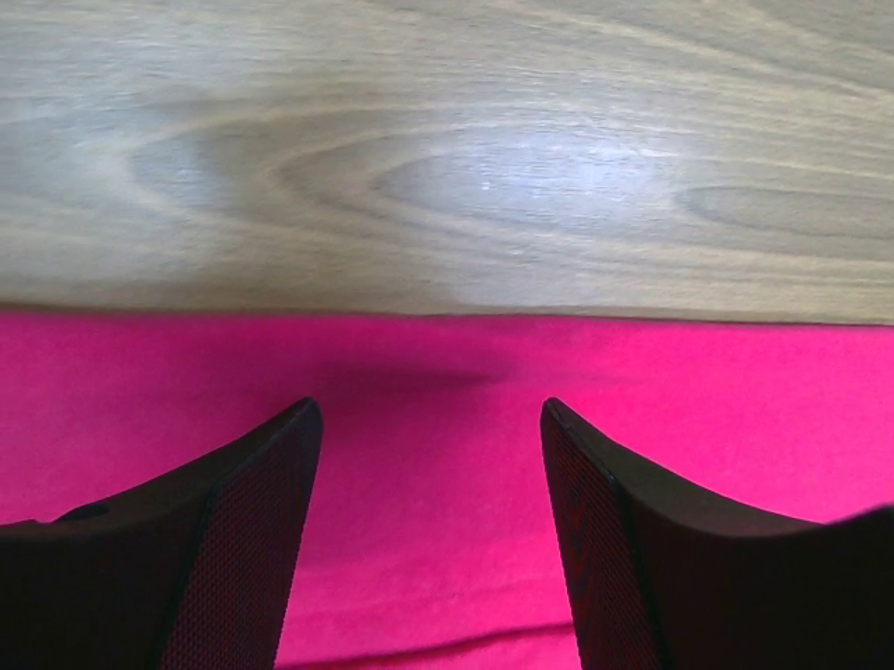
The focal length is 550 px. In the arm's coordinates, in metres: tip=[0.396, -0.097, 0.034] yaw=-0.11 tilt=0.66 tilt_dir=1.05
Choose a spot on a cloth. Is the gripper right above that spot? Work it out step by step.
Cloth: at (433, 461)
Going straight down, the gripper lands at: (414, 392)
Gap right in the image ≈ 0.006 m
Gap up in the image ≈ -0.024 m
Image right, in the arm's axes = (cos(yaw), sin(yaw)) = (cos(-0.11), sin(-0.11)) = (0.994, -0.110)
Image up, in the arm's axes = (-sin(yaw), cos(yaw)) = (0.110, 0.994)
Move = gap right * image right + gap up * image up = 0.006 * (0.994, -0.110) + (-0.024) * (0.110, 0.994) = (0.003, -0.025) m
Goal = tip + move = (0.396, -0.097) + (0.003, -0.025) = (0.399, -0.122) m
Distance to move = sqrt(0.003^2 + (-0.025)^2) = 0.025 m
Lined up (within 0.02 m)? 0.025 >= 0.02, so no
